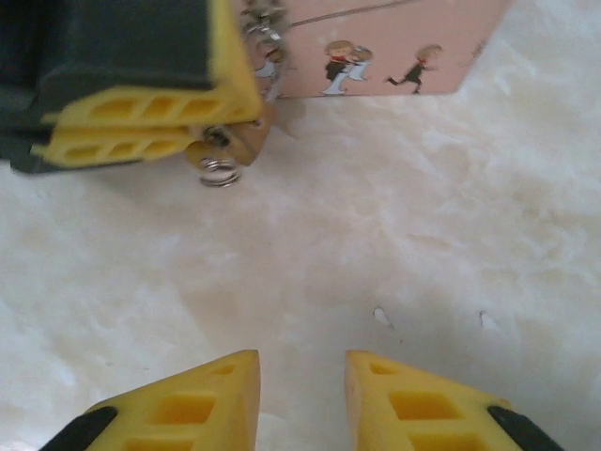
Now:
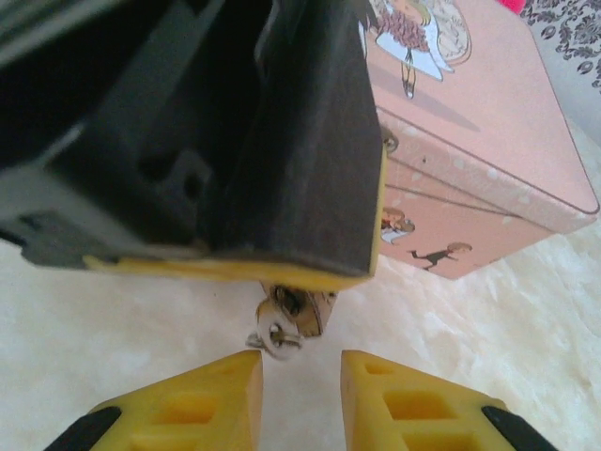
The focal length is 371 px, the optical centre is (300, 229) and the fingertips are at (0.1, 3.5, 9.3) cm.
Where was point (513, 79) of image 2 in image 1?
out of view
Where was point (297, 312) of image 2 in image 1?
[229, 147]
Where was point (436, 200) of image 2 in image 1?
[367, 11]
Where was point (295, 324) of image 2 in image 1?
[231, 157]
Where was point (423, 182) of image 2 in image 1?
[339, 1]
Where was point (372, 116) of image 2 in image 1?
out of view
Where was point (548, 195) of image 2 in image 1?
out of view
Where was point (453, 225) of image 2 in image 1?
[403, 30]
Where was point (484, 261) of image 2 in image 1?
[466, 57]
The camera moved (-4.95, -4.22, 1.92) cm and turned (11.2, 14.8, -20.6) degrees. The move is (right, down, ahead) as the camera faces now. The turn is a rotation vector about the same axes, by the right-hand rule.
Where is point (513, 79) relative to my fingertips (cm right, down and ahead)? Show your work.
In image 1: out of view, so can't triangulate
Estimated depth: about 19.8 cm
Right of the camera: about 11.5 cm
Down from the camera: about -8.1 cm
From the fingertips = (right, down, depth) - fingertips = (11.5, -8.1, 19.8) - (0.1, 3.5, 9.3) = (11.4, -11.6, 10.5) cm
Is that point where the fingertips would close? no
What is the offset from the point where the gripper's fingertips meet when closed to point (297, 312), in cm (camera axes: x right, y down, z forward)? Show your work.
In image 1: (229, 147)
Lens distortion: small
Without the rotation = (229, 147) rotated by (-11.2, -14.8, 20.6) degrees = (151, 178)
Disparity in x = 151 - 297 = -146 px
Pixels from centre = 151 - 300 = -149 px
Depth = (focal length * move right - pixels from centre * move ahead) / disparity = (371 * (-4.95) - (-149) * 1.92) / (-146) = (-1836.45 - (-286.08)) / (-146) = -1550.37 / (-146) = 10.6 cm
Right of the camera = (x - centre x) * depth / focal length = (297 - 300) * 10.6 / 371 = -0.1 cm
Down from the camera = (y - centre y) * depth / focal length = (312 - 229) * 10.6 / 371 = 2.4 cm
From the fingertips = (right, down, depth) - fingertips = (-0.1, 2.4, 10.6) - (0.1, 3.5, 9.3) = (-0.2, -1.1, 1.3) cm
Is that point where the fingertips would close? no
